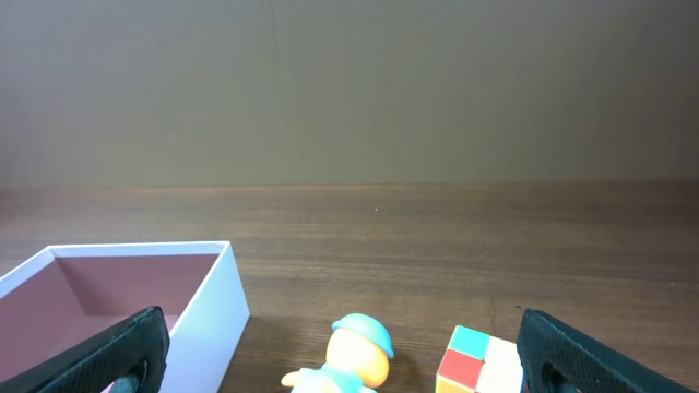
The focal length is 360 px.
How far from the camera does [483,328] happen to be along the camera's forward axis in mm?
327

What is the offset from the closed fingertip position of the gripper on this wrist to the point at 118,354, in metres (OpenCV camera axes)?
(-0.048, -0.001, -0.020)

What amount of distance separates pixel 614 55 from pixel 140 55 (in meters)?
0.74

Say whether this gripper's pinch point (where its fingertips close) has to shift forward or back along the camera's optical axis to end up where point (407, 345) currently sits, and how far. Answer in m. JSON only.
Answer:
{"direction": "forward", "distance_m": 0.221}

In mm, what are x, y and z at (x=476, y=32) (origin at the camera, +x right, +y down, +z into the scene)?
(189, -236, 509)

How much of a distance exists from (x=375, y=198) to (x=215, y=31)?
1.215 feet

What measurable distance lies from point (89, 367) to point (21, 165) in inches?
36.82

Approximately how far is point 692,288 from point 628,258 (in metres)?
0.06

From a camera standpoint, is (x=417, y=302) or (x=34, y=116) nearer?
(x=417, y=302)

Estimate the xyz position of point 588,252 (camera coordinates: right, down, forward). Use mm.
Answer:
(286, 68, 416)

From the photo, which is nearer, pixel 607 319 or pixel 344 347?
pixel 344 347

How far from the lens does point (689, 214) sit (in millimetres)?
472

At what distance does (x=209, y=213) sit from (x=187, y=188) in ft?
0.47

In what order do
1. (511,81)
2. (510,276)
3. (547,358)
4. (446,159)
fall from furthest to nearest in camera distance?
(446,159), (511,81), (510,276), (547,358)

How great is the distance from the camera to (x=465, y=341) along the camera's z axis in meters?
0.26

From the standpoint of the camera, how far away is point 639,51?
0.49 metres

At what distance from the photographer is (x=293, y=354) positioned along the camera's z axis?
317mm

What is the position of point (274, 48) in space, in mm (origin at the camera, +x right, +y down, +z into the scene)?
(-114, -233, 560)

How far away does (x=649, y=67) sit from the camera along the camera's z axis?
498mm

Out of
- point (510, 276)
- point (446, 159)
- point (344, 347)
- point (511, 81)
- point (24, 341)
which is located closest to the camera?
point (344, 347)

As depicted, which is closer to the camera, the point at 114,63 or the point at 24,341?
the point at 24,341

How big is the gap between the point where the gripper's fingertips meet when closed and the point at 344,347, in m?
0.20

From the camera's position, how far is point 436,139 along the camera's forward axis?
0.59 meters

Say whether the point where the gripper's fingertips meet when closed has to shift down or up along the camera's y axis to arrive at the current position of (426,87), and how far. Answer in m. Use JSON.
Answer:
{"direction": "up", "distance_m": 0.203}

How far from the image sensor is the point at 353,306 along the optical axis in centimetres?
36.7

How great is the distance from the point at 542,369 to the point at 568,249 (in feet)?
1.33

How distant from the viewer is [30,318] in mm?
312
